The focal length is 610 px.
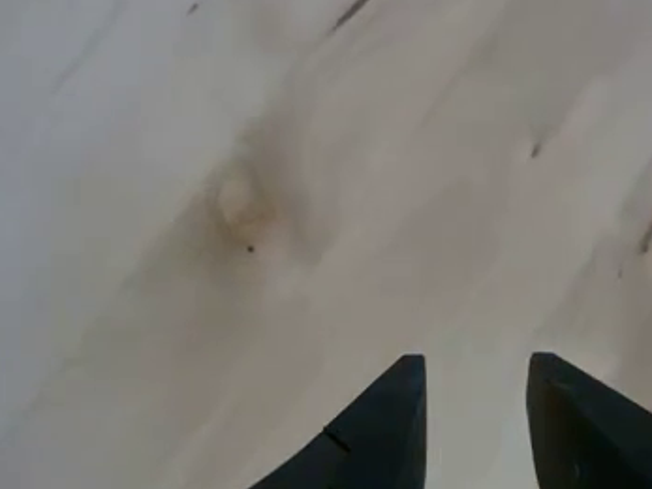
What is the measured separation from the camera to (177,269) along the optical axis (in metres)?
0.203

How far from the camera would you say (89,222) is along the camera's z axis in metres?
0.195

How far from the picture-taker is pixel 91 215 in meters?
0.195

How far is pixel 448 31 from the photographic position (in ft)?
0.732

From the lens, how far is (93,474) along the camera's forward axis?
0.200 meters

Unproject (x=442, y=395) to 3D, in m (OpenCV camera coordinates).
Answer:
(0.046, 0.059, 0.233)

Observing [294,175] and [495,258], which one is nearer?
[294,175]

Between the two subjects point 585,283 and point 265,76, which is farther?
point 585,283

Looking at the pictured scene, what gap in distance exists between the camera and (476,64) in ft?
0.746

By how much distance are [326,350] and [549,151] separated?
120 millimetres

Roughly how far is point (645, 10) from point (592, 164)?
2.79 inches

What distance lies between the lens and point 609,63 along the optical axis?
24.4cm

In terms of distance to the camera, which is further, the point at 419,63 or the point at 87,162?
the point at 419,63

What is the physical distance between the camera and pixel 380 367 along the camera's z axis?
0.737 ft

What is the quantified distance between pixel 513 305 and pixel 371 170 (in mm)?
82

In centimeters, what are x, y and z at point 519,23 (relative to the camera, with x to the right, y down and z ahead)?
(7.5, -8.6, 23.1)

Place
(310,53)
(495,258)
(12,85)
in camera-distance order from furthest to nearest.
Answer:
(495,258) → (310,53) → (12,85)

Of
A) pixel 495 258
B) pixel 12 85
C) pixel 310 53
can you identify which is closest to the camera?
pixel 12 85

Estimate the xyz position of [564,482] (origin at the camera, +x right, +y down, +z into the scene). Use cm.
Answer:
(3.2, 3.2, 7.5)

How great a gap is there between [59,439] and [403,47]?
171 millimetres

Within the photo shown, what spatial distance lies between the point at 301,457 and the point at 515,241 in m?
0.190

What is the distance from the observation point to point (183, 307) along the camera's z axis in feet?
0.669

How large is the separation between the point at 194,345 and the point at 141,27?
9.9 centimetres
